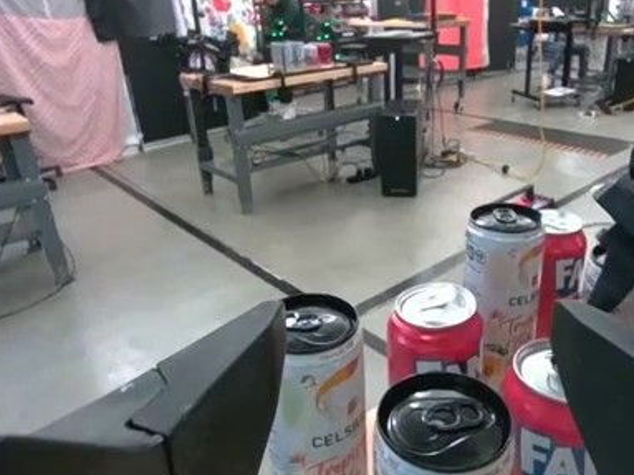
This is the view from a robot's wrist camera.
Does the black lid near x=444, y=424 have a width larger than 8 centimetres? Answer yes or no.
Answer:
no
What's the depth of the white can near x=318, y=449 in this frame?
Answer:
Roughly 27.8 centimetres.
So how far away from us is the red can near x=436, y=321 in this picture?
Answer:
Maybe 33.5 centimetres.
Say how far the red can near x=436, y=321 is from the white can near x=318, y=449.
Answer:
Looks like 10.5 centimetres.
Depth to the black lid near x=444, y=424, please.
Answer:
Approximately 21.1 centimetres.
